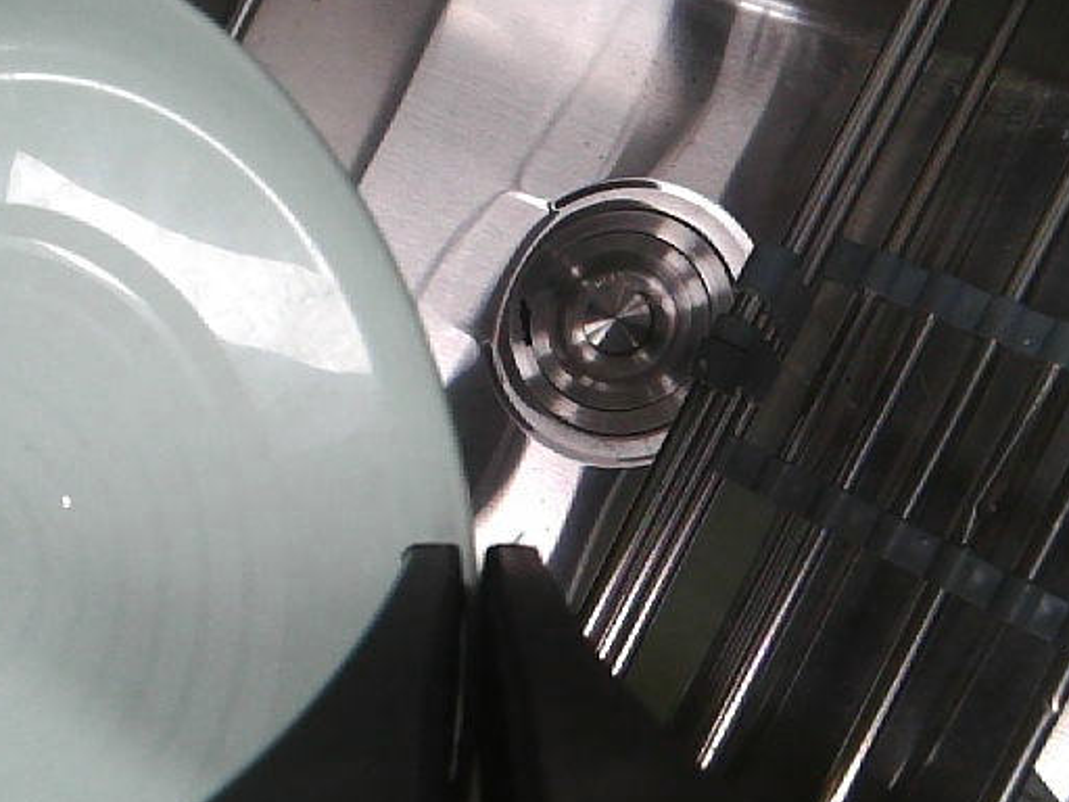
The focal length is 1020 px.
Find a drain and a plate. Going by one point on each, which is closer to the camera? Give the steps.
Drain: at (616, 285), depth ≈ 50.0 cm
Plate: at (130, 437), depth ≈ 15.2 cm
Compare the depths: 15.2 < 50.0
Closer: plate
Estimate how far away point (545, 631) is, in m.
0.09
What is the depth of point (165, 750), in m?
0.15
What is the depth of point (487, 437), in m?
0.51
